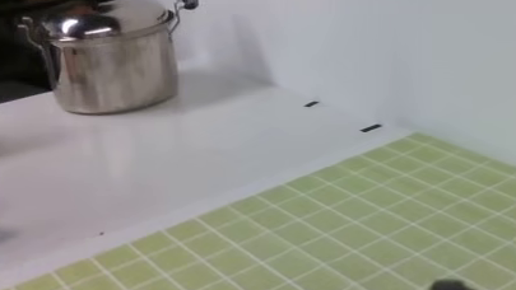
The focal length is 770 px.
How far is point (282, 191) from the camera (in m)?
0.86
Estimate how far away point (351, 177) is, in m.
0.89
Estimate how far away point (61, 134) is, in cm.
107.0
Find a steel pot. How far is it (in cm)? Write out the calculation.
Pixel: (108, 54)
Edge pixels: (107, 3), (121, 111)
Size in pixels = sqrt((121 - 107)^2 + (111 - 3)^2) = 109 px
Physical size ≈ 15.9 cm
Depth = focal length * physical size / size in pixels = 770 * 15.9 / 109 = 112.3 cm
